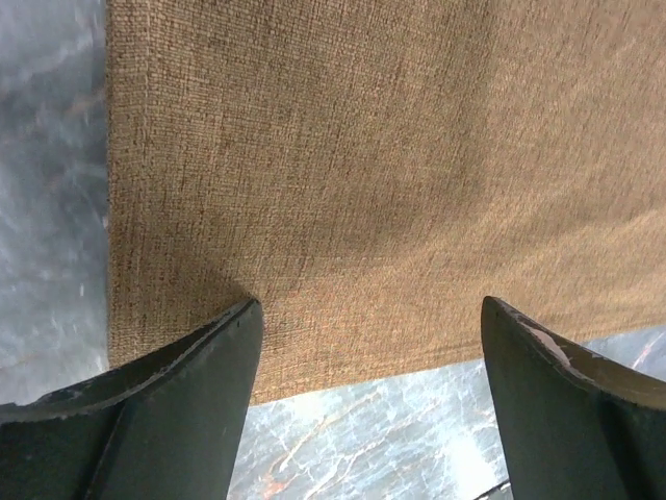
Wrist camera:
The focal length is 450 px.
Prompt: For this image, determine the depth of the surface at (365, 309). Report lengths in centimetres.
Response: 17.4 cm

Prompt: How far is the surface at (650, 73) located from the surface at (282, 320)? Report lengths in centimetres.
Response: 17.9 cm

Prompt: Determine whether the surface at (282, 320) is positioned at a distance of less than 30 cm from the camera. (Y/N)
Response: Y

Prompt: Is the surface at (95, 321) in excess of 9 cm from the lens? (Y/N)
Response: Y

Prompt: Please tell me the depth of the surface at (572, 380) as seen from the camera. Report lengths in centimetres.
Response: 7.6 cm

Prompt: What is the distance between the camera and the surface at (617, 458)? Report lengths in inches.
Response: 2.4 in

